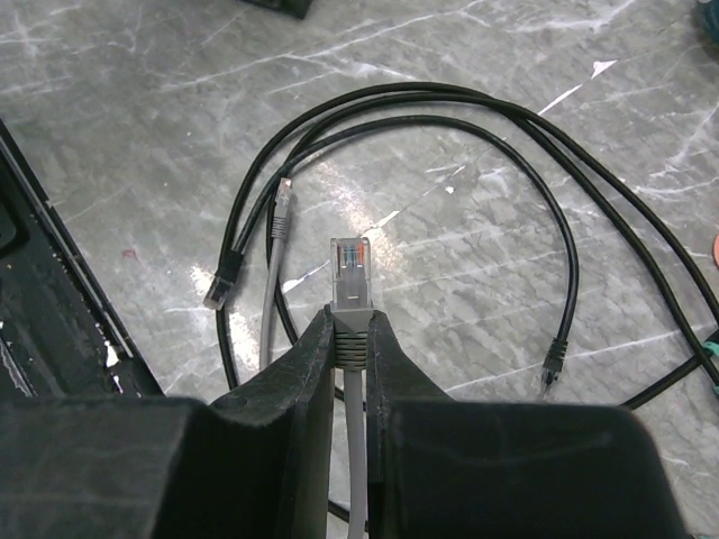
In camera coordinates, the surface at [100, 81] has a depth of 359 mm.
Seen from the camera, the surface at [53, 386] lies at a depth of 310 mm.
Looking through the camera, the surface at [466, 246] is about 325 mm away.
